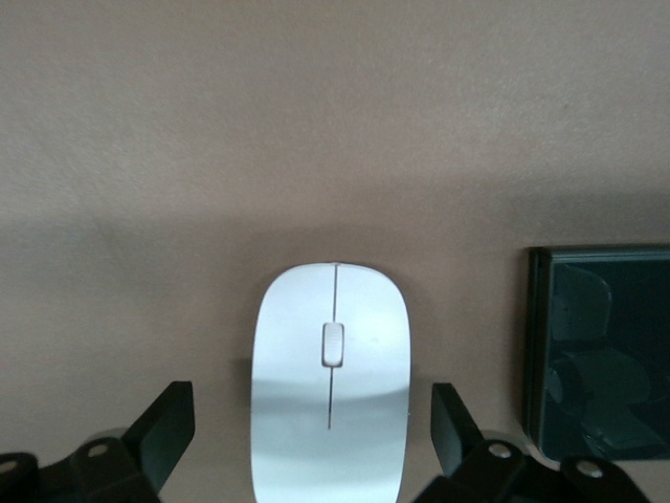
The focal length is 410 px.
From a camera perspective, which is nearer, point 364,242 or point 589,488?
point 589,488

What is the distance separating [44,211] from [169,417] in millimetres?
94

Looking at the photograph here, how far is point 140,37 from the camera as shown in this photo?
0.475 feet

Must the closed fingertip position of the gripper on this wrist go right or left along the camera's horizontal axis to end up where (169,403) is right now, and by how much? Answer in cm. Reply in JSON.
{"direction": "left", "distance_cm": 4.6}

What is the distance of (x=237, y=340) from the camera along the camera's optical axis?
0.163 meters

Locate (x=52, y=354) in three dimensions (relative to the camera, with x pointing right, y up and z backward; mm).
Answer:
(-116, -40, -164)

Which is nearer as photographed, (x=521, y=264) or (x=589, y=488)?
(x=589, y=488)

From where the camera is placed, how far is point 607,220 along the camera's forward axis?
0.155 meters

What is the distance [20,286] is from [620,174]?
0.777 feet

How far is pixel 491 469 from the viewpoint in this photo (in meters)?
0.100

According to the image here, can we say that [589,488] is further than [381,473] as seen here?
No

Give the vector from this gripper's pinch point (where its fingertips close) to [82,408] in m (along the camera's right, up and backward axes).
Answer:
(-0.096, -0.001, -0.003)

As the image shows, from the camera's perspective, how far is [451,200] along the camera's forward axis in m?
0.154

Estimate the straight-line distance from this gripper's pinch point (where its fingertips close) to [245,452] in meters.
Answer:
0.036

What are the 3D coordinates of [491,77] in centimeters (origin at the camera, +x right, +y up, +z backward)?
(5.6, 6.5, -14.7)

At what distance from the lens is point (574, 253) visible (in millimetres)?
146

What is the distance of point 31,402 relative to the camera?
16.7 centimetres

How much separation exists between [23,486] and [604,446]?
0.188 metres

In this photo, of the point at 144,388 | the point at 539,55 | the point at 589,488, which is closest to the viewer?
the point at 589,488

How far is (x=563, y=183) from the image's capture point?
0.153 meters

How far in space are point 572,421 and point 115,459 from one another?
15.6cm

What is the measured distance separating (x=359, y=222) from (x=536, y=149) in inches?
2.82

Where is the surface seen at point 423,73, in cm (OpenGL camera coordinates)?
(3.1, 6.6, -14.7)

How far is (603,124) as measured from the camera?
0.150m

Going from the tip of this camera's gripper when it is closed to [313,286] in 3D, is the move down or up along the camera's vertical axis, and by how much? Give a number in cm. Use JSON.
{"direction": "up", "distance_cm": 5.1}

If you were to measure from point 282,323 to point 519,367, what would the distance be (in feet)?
0.324

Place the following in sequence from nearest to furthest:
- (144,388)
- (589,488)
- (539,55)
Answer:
(589,488), (539,55), (144,388)
